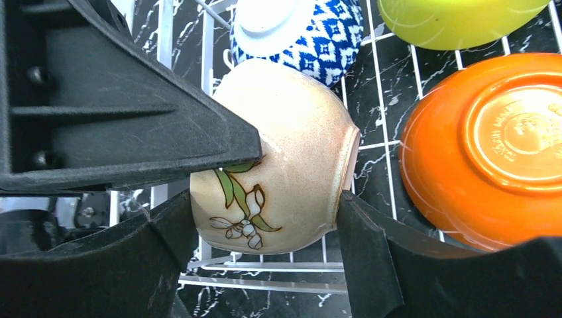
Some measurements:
From the lens, the blue-and-white bowl at [311, 34] is about 0.20 m away.
Looking through the camera, the orange bowl at [491, 146] is about 0.13 m away.
The distance between the lens and the point at [409, 228] is 0.09 m.
